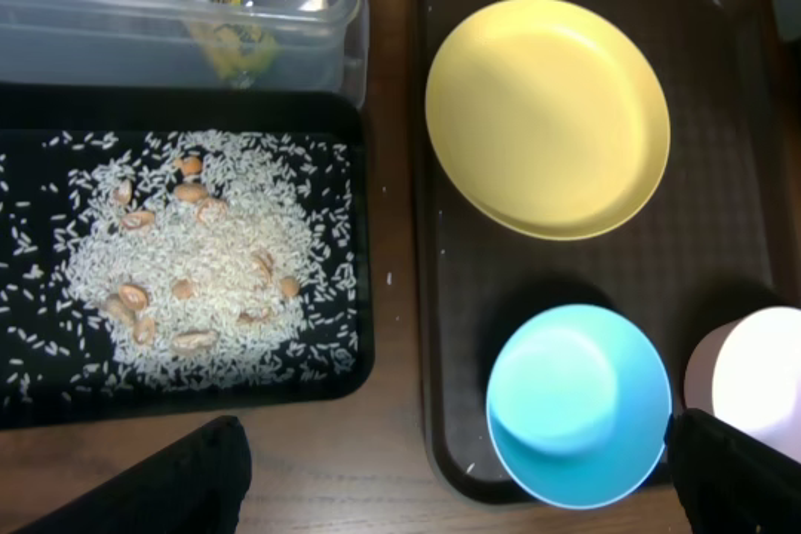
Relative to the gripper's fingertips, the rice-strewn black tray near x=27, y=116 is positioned 25.5 centimetres left, 2.8 centimetres up and 22.4 centimetres forward.
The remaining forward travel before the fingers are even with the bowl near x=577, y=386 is 18.8 centimetres.
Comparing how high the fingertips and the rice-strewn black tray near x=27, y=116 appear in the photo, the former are lower.
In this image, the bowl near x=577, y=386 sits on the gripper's right.
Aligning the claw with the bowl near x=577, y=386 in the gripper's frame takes 8.4 centimetres right and 14.4 centimetres down.
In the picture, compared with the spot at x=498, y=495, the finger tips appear higher.
